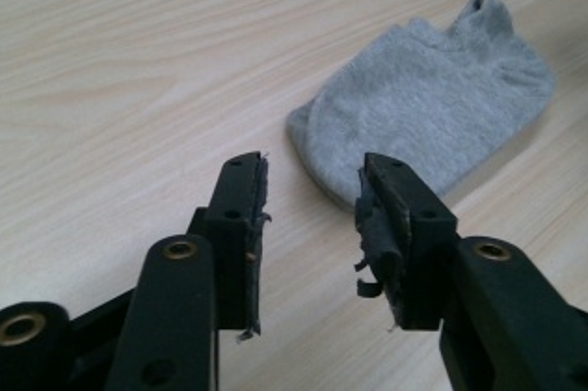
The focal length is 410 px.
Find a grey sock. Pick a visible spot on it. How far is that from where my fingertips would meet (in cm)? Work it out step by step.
Where the fingertips would meet: at (313, 194), depth ~ 11.4 cm
Grey sock: at (436, 94), depth ~ 20.7 cm
Ahead = object depth - fingertip depth = 20.7 - 11.4 = 9.3 cm
Right of the fingertips ~ 7.1 cm
Down from the fingertips ~ -4.5 cm
Straight-line distance = sqrt(ahead**2 + right**2 + down**2) = sqrt(9.3**2 + 7.1**2 + (-4.5)**2) = 12.5 cm
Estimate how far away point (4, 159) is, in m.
0.167
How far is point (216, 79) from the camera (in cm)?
20.6
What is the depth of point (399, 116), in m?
0.196
